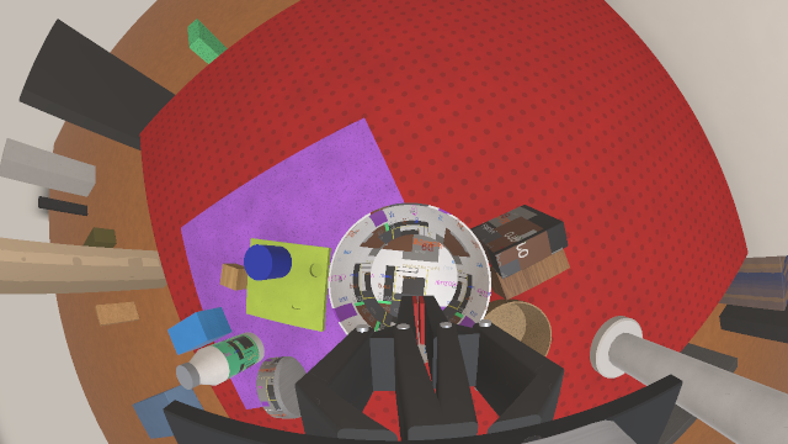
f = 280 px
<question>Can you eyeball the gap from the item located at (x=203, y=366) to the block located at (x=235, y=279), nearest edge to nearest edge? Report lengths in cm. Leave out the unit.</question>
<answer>6.8</answer>
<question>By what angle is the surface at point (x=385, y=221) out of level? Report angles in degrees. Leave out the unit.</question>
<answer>77</answer>
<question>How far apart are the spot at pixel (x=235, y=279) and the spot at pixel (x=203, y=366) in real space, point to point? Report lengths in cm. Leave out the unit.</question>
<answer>13.3</answer>
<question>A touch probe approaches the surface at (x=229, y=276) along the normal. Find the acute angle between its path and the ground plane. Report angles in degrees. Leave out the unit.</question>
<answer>90</answer>
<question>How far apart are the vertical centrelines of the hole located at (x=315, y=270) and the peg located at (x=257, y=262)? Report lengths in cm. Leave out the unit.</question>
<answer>5.8</answer>
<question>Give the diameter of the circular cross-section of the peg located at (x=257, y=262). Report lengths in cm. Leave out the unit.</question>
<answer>4.4</answer>
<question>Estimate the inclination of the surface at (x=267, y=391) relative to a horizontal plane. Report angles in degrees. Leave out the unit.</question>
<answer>17</answer>
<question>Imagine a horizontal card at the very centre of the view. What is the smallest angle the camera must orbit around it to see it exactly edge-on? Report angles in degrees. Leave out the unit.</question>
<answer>80</answer>
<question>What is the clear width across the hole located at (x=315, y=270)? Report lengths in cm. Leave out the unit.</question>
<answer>1.8</answer>
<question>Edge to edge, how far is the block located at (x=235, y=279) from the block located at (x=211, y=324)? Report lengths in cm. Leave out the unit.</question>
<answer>4.9</answer>
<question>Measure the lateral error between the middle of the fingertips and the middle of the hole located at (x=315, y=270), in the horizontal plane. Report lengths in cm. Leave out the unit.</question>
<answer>14.0</answer>
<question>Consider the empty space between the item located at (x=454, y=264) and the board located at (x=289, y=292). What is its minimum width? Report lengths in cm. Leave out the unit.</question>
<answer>4.7</answer>
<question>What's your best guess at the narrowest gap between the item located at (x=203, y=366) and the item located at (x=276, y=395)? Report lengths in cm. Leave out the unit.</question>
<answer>2.8</answer>
